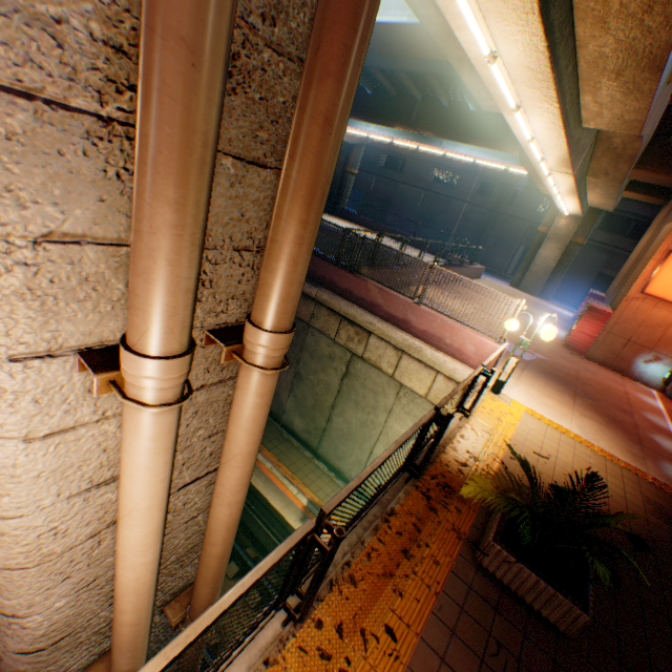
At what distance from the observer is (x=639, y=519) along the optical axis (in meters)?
5.63

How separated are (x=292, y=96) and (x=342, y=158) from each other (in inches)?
1470

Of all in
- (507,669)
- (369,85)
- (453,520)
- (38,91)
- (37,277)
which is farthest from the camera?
(369,85)

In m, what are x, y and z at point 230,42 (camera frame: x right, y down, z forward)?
(-0.27, -0.74, 0.85)

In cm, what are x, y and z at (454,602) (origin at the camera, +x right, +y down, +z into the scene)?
(123, 277, 350)

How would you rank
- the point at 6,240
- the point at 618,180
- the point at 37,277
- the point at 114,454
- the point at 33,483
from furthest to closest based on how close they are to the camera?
the point at 618,180 > the point at 114,454 > the point at 33,483 > the point at 37,277 > the point at 6,240

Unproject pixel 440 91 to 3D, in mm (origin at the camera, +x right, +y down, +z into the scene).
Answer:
(5573, -13021, 17922)

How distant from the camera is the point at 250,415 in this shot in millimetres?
1733

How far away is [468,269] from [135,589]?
2396cm

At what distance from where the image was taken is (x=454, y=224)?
39.9 meters

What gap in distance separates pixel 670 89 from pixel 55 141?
15030 mm

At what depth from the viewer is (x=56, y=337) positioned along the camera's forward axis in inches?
46.9

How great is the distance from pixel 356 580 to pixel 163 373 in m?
3.34

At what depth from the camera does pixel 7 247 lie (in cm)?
99

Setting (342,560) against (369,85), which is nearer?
(342,560)

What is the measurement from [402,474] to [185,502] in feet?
11.7

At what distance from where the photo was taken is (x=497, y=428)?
6.83 meters

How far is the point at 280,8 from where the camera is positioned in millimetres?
1241

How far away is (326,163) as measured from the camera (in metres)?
1.27

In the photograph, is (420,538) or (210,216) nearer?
(210,216)

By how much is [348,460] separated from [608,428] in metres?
7.76

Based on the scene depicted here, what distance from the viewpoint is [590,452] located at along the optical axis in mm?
7160
